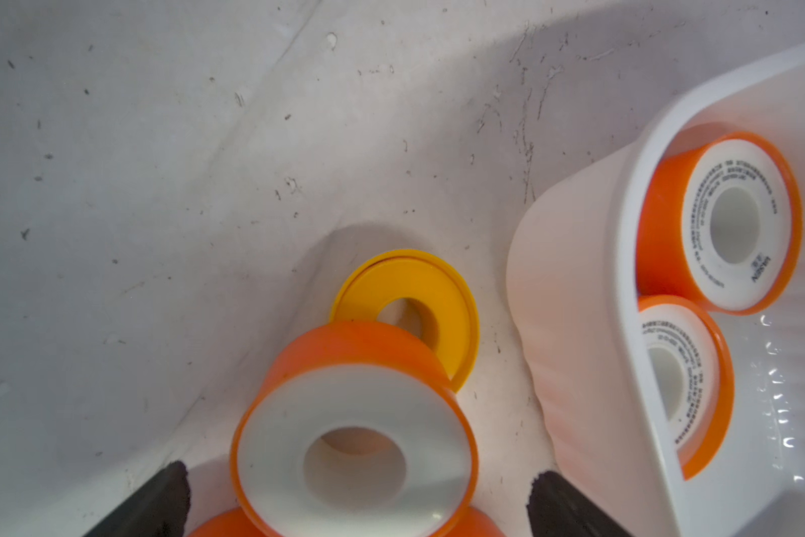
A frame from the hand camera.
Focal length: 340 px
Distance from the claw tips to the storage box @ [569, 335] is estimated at 0.075 meters.
